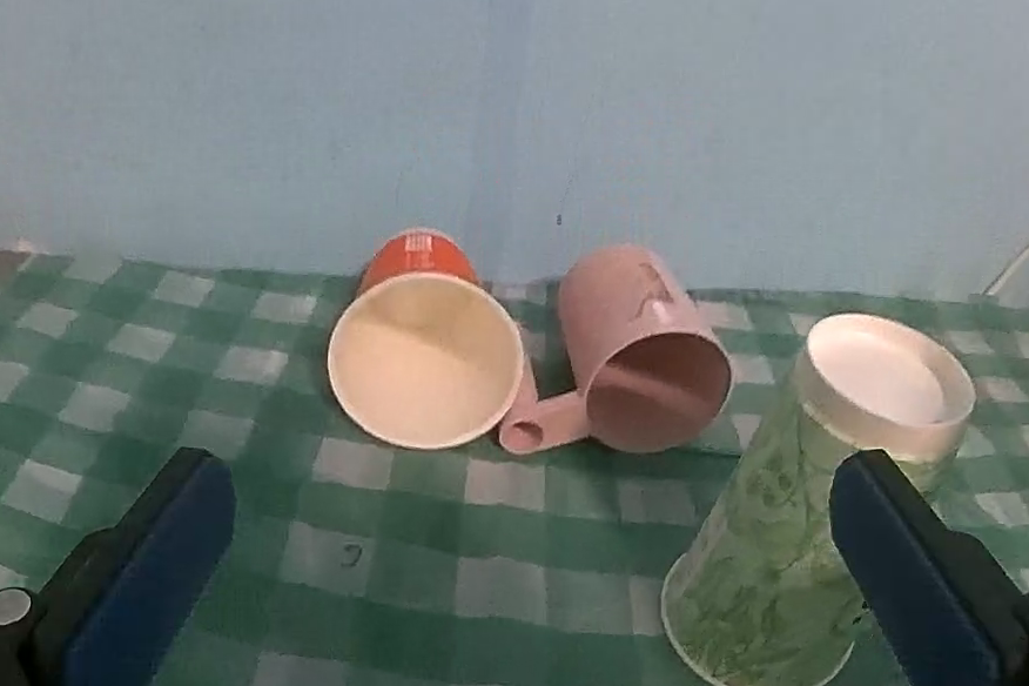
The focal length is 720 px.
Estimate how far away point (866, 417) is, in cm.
18.2
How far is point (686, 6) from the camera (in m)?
0.405
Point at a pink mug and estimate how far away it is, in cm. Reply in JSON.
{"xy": [640, 368], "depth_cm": 36.3}
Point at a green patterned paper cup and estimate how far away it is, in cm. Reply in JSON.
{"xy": [781, 532], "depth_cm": 20.3}
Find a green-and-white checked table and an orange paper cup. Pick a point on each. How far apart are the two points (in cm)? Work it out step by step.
Green-and-white checked table: at (417, 626), depth ≈ 24.2 cm
Orange paper cup: at (423, 356), depth ≈ 36.8 cm
Offset across the image ≈ 8.6 cm
Depth offset = 36.8 − 24.2 = 12.6 cm
Distance = √(offset across the image² + depth offset²) = √(8.6² + 12.6²) = 15.3 cm
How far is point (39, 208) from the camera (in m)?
0.423
